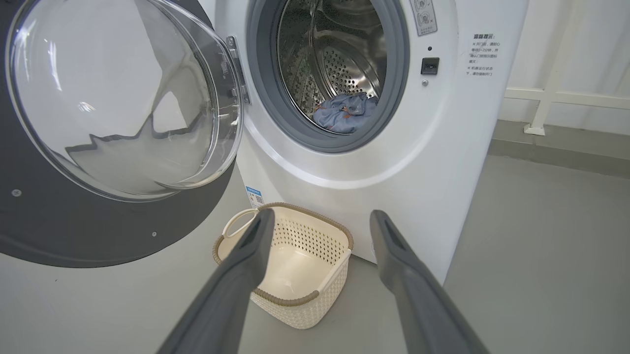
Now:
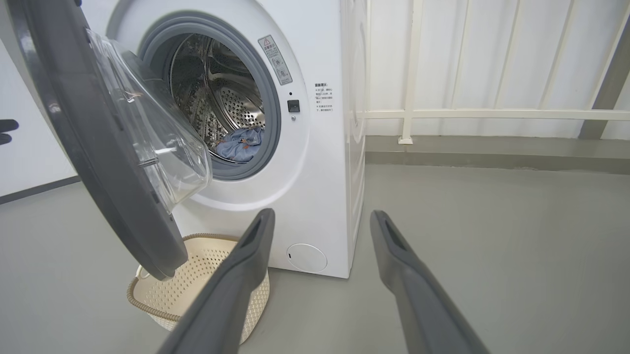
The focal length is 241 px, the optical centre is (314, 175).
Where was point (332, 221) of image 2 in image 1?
[446, 221]
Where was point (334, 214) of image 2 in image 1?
[451, 213]
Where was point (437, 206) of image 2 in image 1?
[571, 221]
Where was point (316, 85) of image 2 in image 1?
[475, 37]
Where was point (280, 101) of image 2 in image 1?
[411, 58]
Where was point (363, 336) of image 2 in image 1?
out of view
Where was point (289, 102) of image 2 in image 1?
[425, 60]
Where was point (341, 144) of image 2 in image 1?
[491, 124]
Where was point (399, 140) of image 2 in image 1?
[526, 129]
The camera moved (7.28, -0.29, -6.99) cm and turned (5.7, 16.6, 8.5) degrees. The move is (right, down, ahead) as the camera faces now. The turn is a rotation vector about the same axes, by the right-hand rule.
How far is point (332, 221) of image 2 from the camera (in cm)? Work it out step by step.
In image 1: (446, 221)
Lens distortion: small
With the camera's turn undone = (446, 221) rotated by (-5.7, -16.6, -8.5) degrees = (374, 227)
Shift in x = 374 − 332 = 42 px
Pixels from centre = 374 − 314 = 60 px
Depth = (focal length × move right − pixels from centre × move ahead) / shift = (241 × 7.28 − 60 × (-6.99)) / 42 = (1754.48 − (-419.4)) / 42 = 2173.88 / 42 = 51.8 cm
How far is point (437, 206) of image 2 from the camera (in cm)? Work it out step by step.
In image 1: (571, 221)
Lens distortion: too large to triangulate
Depth by eye ≈ 85.8 cm
